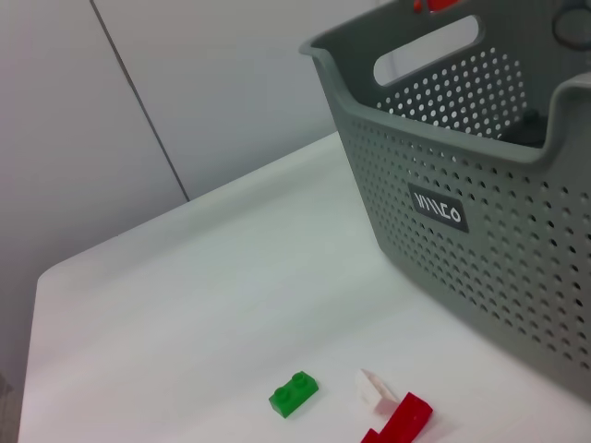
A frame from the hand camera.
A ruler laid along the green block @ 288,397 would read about 0.032 meters.
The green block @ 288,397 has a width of 0.018 meters.
